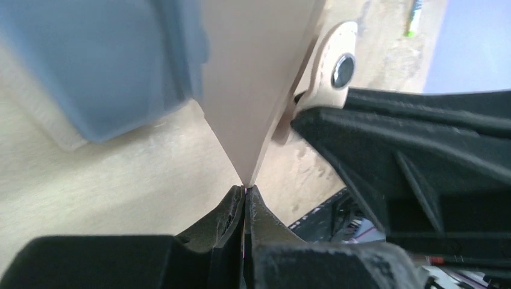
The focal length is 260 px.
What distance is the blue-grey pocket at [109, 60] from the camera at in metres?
The camera is separated from the blue-grey pocket at [109, 60] by 0.143 m.
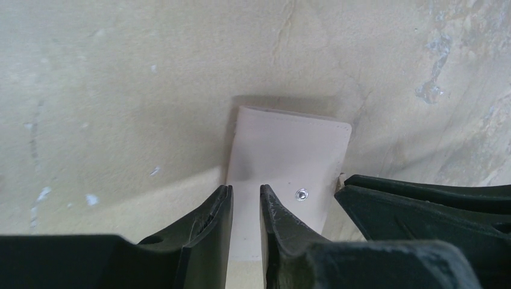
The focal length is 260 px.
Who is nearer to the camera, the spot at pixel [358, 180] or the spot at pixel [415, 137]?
Of the spot at pixel [358, 180] and the spot at pixel [415, 137], nearest the camera position is the spot at pixel [358, 180].
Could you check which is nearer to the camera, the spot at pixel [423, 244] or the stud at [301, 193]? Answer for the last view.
Out of the spot at pixel [423, 244] and the stud at [301, 193], closest to the camera is the spot at pixel [423, 244].
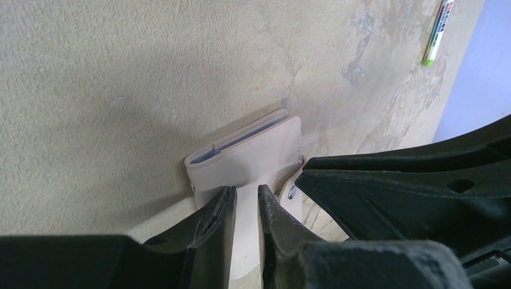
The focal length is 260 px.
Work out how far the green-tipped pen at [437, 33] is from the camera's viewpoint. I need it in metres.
Along the camera's viewing axis, the green-tipped pen at [437, 33] is 0.294 m out.
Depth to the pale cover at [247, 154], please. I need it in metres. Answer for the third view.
The pale cover at [247, 154] is at a depth of 0.149 m.
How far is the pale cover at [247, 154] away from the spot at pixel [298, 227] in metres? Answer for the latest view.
The vector from the pale cover at [247, 154] to the spot at pixel [298, 227] has a length of 0.071 m.
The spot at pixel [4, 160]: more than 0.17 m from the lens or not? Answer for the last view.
No
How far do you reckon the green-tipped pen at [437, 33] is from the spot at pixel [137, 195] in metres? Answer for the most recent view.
The direct distance between the green-tipped pen at [437, 33] and the spot at pixel [137, 195] works out to 0.349 m.
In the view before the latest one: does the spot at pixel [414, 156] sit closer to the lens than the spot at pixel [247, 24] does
No
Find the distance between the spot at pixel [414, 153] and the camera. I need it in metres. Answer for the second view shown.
Measured from the camera, the spot at pixel [414, 153] is 0.247 m away.
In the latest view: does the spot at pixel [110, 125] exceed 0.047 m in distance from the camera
Yes
